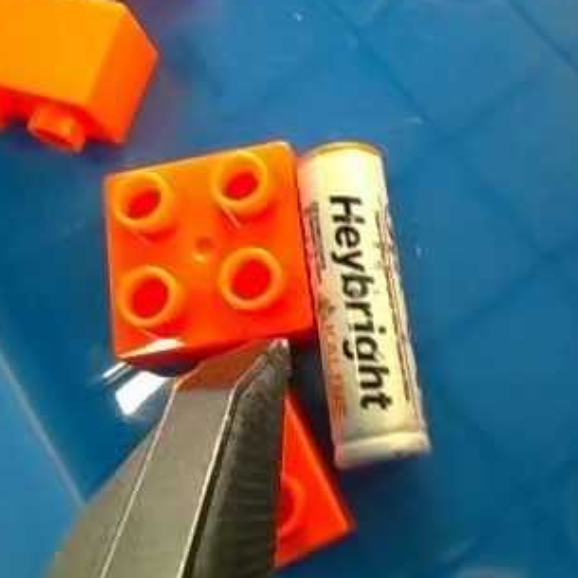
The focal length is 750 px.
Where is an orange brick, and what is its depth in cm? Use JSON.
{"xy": [205, 251], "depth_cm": 12.4}
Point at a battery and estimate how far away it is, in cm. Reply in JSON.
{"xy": [362, 304], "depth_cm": 12.2}
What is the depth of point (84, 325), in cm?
13.4
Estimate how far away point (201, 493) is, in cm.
6.9
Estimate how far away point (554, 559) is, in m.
0.117
